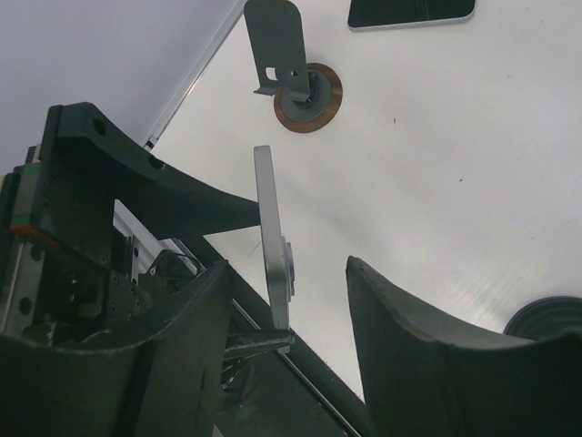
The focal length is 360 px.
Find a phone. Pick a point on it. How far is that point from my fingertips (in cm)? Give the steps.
Where the fingertips would meet: at (288, 265), depth ≈ 14.9 cm
Phone: at (368, 14), depth ≈ 44.0 cm
Ahead = object depth - fingertip depth = 44.0 - 14.9 = 29.1 cm
Right of the fingertips ≈ 9.7 cm
Down from the fingertips ≈ -27.9 cm
Distance = sqrt(ahead^2 + right^2 + down^2) = sqrt(29.1^2 + 9.7^2 + (-27.9)^2) = 41.5 cm
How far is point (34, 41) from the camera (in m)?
0.427
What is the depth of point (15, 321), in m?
0.115
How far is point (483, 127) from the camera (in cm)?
38.0
